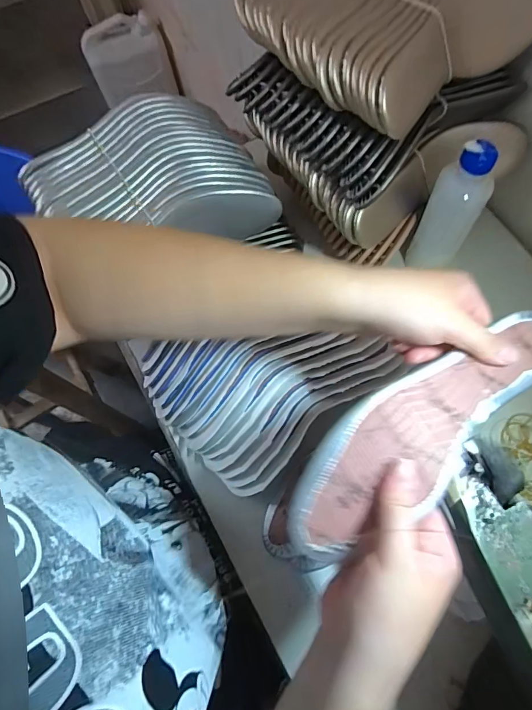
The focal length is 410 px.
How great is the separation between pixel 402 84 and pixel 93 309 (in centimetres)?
30.2

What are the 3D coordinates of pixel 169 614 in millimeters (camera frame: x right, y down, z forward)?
(-62, 168, 259)

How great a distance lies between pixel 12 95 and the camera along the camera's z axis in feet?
5.888

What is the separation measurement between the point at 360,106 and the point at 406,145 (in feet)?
0.176

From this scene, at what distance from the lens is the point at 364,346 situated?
0.453 metres

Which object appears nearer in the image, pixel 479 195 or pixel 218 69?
pixel 479 195

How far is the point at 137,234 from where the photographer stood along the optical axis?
304 millimetres

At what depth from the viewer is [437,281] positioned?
0.280 m

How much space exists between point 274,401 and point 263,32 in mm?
350

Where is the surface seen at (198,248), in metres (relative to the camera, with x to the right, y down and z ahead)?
(-0.046, -0.074, 0.301)

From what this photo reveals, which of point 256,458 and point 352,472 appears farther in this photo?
point 256,458

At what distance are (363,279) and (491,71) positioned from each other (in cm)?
30.7

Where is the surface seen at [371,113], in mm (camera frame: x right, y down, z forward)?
(88, -197, 350)

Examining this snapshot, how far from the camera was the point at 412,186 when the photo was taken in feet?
1.468

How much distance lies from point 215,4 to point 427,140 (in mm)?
1100

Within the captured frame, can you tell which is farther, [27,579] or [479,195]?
[479,195]

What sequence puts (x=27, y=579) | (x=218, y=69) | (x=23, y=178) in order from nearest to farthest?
(x=27, y=579)
(x=23, y=178)
(x=218, y=69)

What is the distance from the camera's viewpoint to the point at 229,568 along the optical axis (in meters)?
0.448

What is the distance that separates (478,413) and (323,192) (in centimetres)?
29.5

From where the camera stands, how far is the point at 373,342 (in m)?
0.453

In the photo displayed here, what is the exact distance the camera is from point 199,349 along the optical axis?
1.465ft

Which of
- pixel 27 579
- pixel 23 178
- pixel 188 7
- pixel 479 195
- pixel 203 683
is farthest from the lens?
pixel 188 7

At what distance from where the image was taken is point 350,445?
0.263 meters
